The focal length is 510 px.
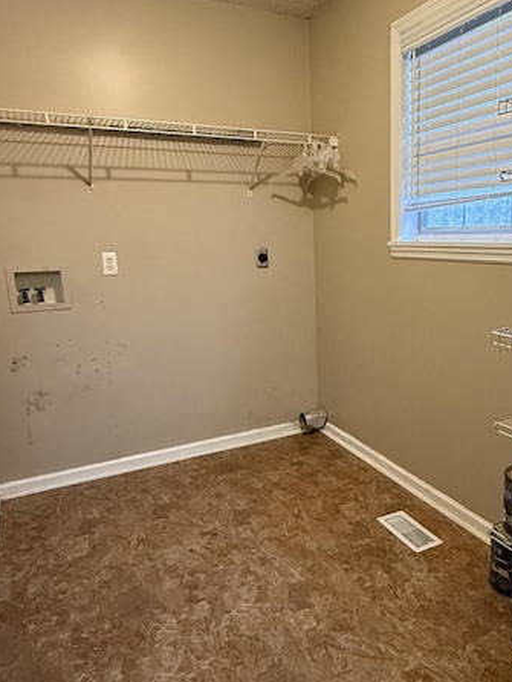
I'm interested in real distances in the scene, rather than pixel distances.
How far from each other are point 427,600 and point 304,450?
4.71ft

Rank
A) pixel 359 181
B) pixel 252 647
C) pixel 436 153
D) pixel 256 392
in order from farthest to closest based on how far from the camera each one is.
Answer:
1. pixel 256 392
2. pixel 359 181
3. pixel 436 153
4. pixel 252 647

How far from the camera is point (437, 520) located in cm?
226

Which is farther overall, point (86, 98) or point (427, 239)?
point (86, 98)

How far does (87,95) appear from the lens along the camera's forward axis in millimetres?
2753

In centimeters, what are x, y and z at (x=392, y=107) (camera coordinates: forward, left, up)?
(238, -67, 112)

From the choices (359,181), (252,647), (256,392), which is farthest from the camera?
(256,392)

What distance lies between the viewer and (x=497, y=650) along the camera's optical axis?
1531 mm

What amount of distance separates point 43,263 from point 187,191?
84cm

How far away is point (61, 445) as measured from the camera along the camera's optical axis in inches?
117

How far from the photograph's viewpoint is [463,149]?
2.03 meters

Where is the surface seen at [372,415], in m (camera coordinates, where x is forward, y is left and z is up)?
(2.85, -0.69, -0.43)

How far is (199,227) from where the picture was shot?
9.97ft

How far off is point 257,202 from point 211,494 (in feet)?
5.61

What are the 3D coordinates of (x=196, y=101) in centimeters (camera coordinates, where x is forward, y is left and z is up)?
(292, 29, 132)

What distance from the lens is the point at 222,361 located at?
3.22m

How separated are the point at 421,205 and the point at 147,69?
1.63 m

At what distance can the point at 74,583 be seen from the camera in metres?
2.14

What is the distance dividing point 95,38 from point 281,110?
3.37ft

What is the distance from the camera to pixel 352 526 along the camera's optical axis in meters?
2.30

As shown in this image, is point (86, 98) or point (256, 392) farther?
point (256, 392)

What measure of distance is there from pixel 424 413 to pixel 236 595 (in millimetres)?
1165

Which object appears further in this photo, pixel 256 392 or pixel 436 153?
pixel 256 392
